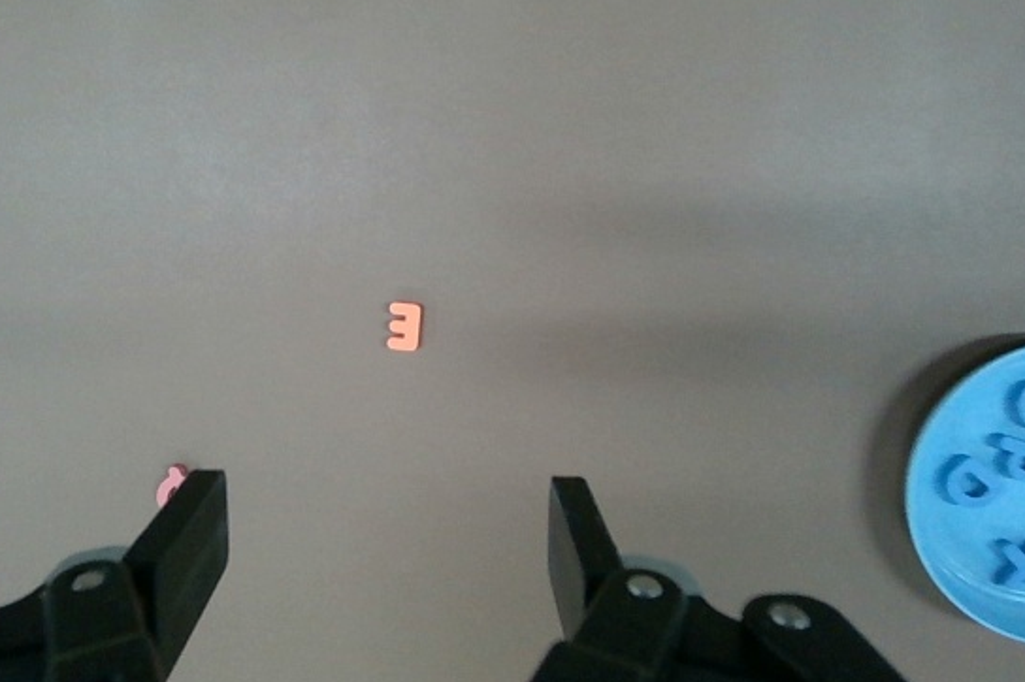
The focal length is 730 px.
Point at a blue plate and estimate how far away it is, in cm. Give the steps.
Position in the image: (969, 462)
Edges: (968, 377), (968, 613)
Size in the image = 613 - 377 = 236 px
Actual size ~ 15.1 cm
Depth = focal length * actual size / size in the image = 730 * 15.1 / 236 = 46.7 cm
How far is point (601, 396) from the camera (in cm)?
48.9
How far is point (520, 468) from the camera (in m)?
0.496
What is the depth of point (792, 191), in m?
0.471
